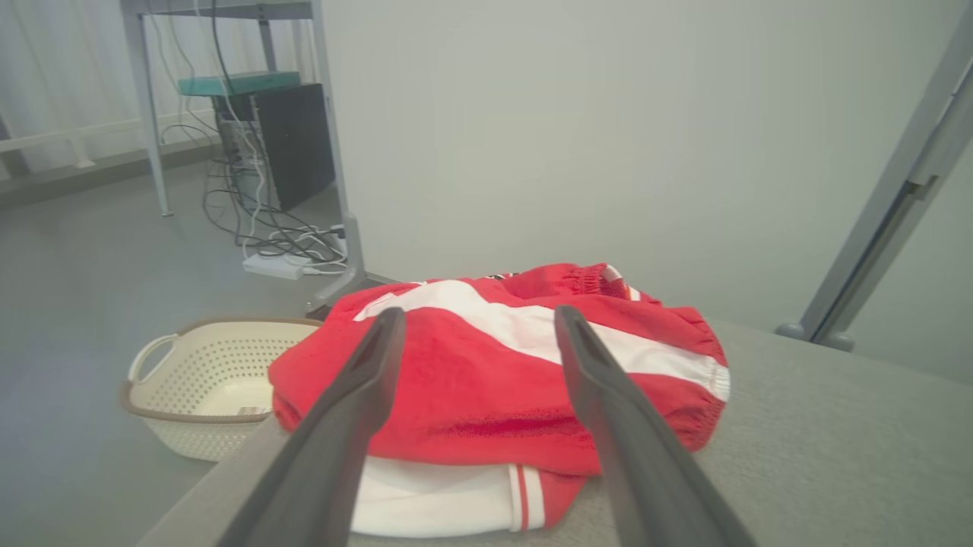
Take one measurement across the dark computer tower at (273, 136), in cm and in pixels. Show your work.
True span ≈ 41.9 cm
Endpoints: (266, 89), (285, 210)
Span in pixels = √((285 - 266)² + (210 - 89)²) = 122 px
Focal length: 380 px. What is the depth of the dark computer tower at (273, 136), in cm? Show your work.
Distance from the camera = focal length · true span / span in pixels = 380 · 41.9 / 122 = 130.5 cm
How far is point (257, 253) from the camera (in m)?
1.154
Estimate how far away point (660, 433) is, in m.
0.068
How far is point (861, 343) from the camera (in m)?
0.578
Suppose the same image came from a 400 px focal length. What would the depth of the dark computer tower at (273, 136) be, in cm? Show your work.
Distance from the camera = focal length · true span / span in pixels = 400 · 41.9 / 122 = 137.4 cm
